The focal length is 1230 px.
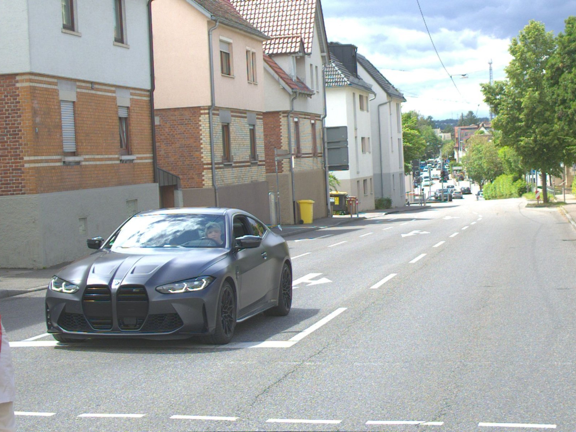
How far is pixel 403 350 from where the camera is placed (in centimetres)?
1224

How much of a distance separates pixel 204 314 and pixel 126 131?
821 inches

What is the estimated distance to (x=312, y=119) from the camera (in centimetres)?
5856

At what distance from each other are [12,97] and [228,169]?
1598cm

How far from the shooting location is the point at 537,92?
74375mm

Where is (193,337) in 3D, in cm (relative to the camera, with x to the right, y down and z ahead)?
(-94, 120, 1223)

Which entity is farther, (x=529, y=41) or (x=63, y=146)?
(x=529, y=41)

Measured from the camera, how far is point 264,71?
48650mm

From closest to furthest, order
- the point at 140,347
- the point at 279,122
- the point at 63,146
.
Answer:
the point at 140,347 → the point at 63,146 → the point at 279,122

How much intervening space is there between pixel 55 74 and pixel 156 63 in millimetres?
7558

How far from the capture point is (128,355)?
12141mm

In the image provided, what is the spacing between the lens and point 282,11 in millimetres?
60770

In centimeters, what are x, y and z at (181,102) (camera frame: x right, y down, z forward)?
(-366, -385, 4219)

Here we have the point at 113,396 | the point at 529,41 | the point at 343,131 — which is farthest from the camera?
the point at 529,41

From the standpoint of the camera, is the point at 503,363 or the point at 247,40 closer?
the point at 503,363

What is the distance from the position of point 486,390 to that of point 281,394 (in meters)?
1.62

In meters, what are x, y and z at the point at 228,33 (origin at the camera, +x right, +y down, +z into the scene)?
(-2.07, -6.32, 42.93)

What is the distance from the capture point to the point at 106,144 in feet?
102

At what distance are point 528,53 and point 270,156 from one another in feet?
102

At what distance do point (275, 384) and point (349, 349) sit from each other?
223 centimetres

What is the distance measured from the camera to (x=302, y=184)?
55.2 meters

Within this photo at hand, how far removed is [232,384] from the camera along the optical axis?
10148mm

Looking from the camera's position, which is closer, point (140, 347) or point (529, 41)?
point (140, 347)
